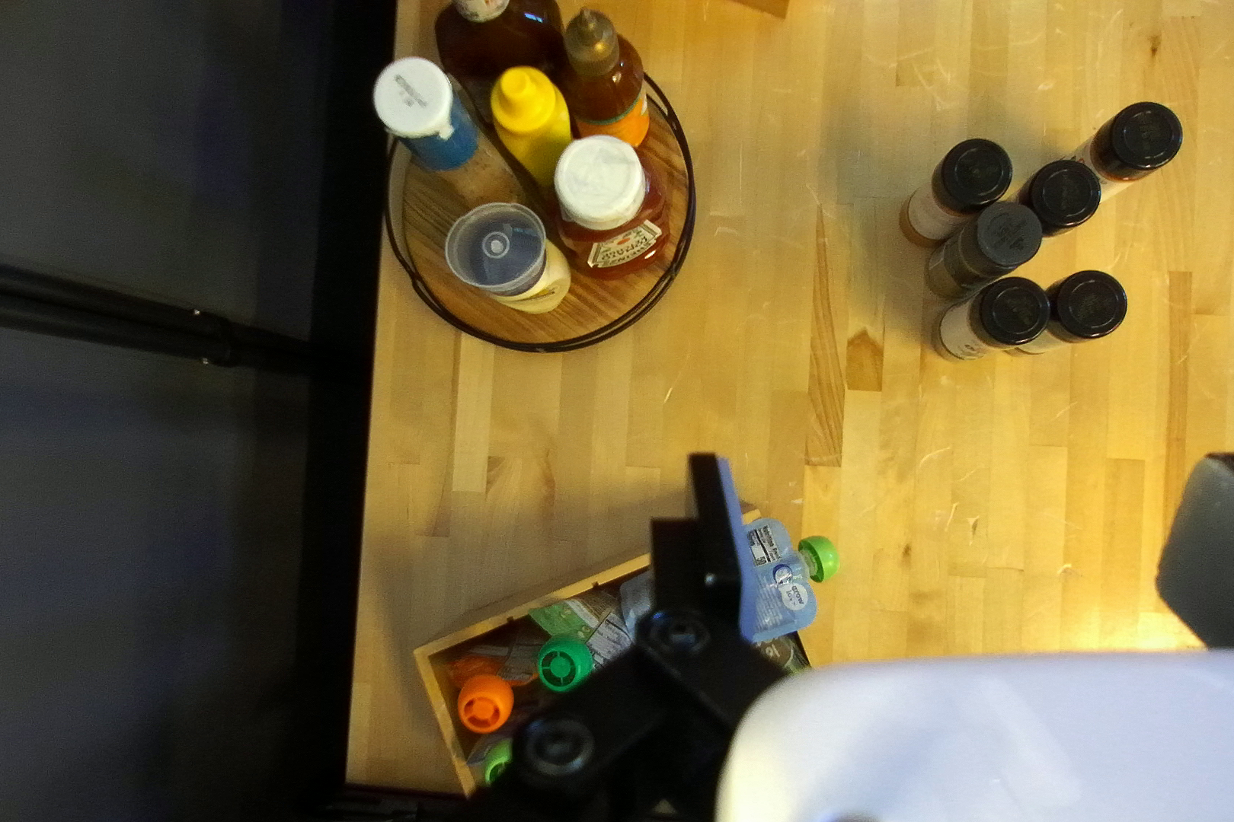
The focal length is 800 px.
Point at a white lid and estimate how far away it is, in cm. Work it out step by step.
Position in the image: (601, 172)
Endpoints: (587, 138), (613, 227)
Size in pixels = √((613 − 587)² + (227 − 138)²) = 93 px
Actual size ≈ 5.2 cm
Distance from the camera = focal length × actual size ÷ size in pixels = 800 × 5.2 ÷ 93 = 44.7 cm
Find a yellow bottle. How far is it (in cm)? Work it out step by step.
Position in the image: (529, 109)
Endpoints: (506, 147), (562, 96)
Size in pixels = √((562 − 506)² + (147 − 96)²) = 76 px
Actual size ≈ 4.8 cm
Distance from the camera = focal length × actual size ÷ size in pixels = 800 × 4.8 ÷ 76 = 50.5 cm
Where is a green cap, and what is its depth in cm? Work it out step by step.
Position in the image: (565, 657)
Endpoints: (540, 678), (586, 647)
Size in pixels = √((586 − 540)² + (678 − 647)²) = 55 px
Actual size ≈ 3.5 cm
Distance from the camera = focal length × actual size ÷ size in pixels = 800 × 3.5 ÷ 55 = 50.9 cm
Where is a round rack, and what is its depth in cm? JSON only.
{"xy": [605, 304], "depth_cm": 62.4}
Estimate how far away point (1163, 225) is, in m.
0.611
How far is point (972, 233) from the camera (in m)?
0.519
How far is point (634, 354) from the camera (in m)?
0.645
